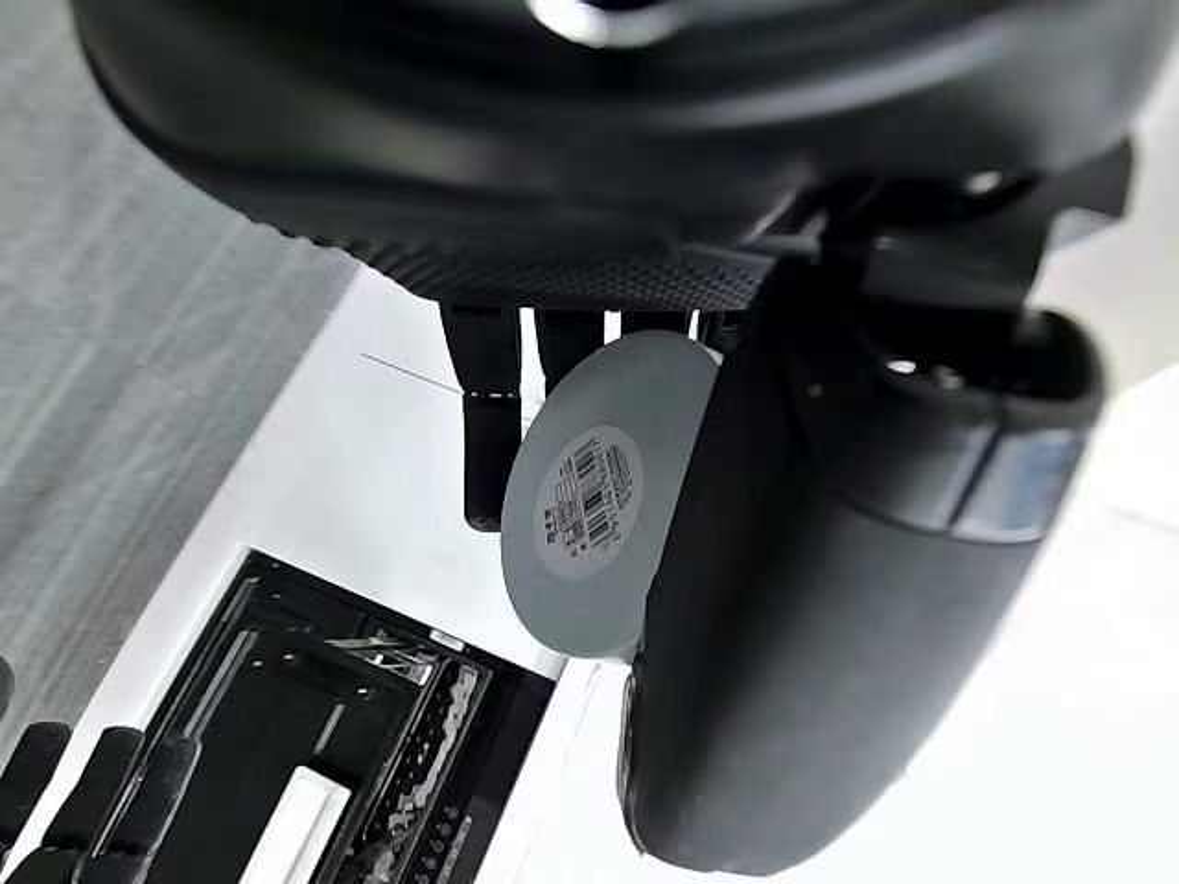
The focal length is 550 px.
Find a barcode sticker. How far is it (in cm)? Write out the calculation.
Location: (592, 492)
Endpoints: (589, 431), (589, 573)
Span in pixels = 573 - 431 = 142 px
Real span: about 2.8 cm
Distance from the camera = focal length * real span / span in pixels = 550 * 2.8 / 142 = 10.8 cm
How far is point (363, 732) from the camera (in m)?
0.60
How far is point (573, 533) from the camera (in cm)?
10.7
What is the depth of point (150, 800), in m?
0.19
